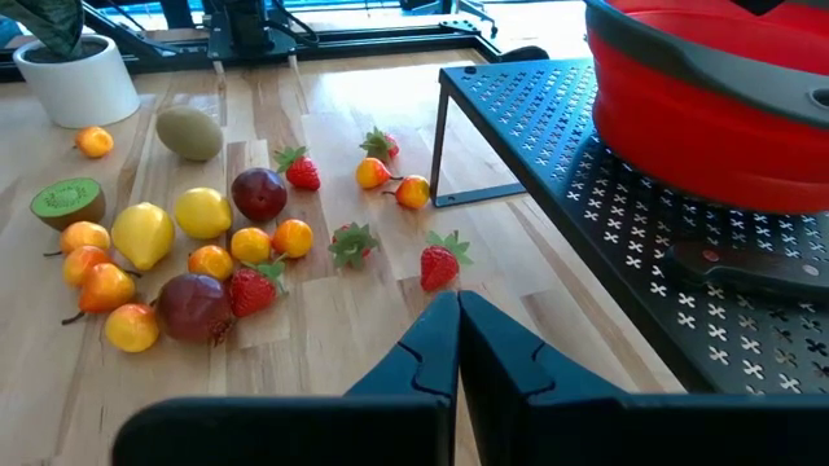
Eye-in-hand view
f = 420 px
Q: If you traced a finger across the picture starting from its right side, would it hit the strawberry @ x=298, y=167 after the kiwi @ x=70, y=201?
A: no
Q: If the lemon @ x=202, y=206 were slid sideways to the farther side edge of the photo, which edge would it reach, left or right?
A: right
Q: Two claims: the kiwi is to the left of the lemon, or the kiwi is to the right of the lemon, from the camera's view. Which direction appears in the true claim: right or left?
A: left
